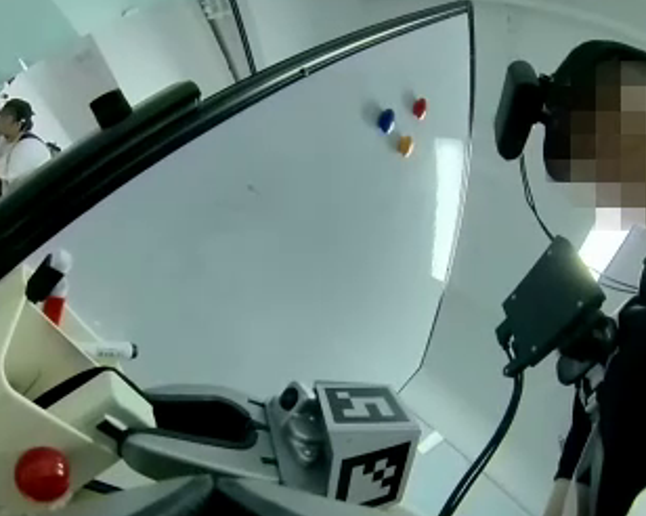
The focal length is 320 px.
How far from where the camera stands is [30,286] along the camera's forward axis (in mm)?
116

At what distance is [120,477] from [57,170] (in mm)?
361

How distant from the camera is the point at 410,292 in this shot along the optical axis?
0.731 m

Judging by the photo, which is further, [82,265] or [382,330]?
[382,330]

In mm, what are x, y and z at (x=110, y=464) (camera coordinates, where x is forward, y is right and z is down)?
(137, -124, 128)

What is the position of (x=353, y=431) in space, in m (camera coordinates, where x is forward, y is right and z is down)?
(0.178, 0.023, 0.101)

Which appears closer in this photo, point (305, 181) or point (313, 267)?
point (305, 181)

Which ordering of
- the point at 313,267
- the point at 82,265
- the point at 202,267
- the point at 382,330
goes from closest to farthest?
the point at 82,265 → the point at 202,267 → the point at 313,267 → the point at 382,330

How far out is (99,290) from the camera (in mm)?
197

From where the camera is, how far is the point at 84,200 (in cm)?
16.6

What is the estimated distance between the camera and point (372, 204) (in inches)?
17.87

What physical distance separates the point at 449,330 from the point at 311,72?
113.8 cm

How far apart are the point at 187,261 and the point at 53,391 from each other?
0.153 meters

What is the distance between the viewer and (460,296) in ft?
3.648

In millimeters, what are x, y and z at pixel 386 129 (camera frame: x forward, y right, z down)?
(408, 83, -159)

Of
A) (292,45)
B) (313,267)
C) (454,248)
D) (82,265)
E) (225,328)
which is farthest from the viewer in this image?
(292,45)

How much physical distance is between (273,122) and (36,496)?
1.052 feet

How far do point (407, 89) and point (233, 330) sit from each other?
1.255ft

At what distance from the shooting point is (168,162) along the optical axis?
21.3cm

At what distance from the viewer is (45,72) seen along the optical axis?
2018 millimetres

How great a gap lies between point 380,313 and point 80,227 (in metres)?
0.561

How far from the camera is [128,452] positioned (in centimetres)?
13.2
